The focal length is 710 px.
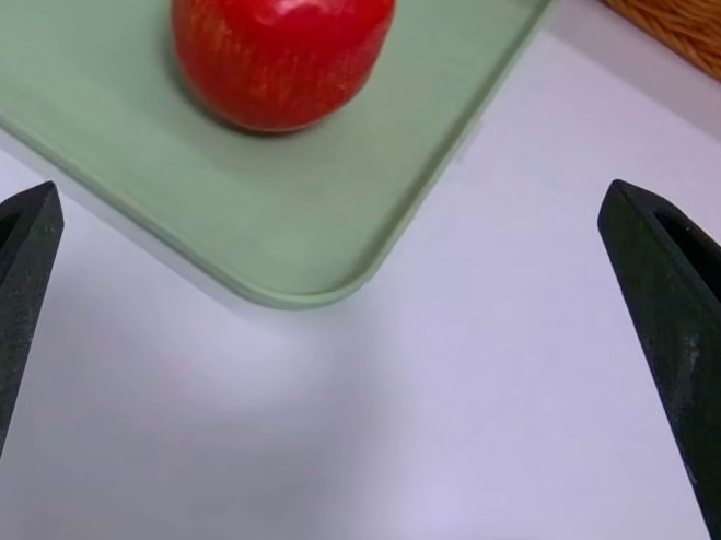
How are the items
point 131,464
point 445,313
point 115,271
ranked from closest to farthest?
point 131,464, point 115,271, point 445,313

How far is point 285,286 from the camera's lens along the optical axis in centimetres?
24.3

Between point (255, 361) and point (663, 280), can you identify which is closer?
point (663, 280)

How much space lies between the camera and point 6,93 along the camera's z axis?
0.243m

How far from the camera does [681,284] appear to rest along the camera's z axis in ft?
0.330

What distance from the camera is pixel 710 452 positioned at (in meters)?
0.094

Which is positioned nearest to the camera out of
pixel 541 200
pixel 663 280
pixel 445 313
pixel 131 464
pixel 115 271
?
pixel 663 280

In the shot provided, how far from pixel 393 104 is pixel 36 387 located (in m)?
0.180

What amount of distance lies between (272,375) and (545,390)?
9.6 centimetres

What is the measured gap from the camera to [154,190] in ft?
0.800

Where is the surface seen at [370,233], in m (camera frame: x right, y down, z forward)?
(0.003, -0.014, 0.265)

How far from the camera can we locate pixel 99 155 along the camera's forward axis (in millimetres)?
243

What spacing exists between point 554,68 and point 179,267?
21.0cm

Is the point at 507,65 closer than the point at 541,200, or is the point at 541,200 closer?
the point at 541,200

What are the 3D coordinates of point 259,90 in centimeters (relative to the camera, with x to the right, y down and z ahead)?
(-3.4, -6.0, 23.1)

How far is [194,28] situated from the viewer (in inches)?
8.83

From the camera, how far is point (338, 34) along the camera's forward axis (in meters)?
0.222

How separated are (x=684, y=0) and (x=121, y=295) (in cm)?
30.0

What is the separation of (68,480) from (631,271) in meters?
0.158

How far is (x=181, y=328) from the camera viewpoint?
22.5 cm

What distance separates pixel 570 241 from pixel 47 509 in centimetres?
21.4

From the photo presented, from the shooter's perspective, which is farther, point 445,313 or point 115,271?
point 445,313

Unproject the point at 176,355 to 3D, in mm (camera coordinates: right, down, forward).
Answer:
(-59, 27, 221)
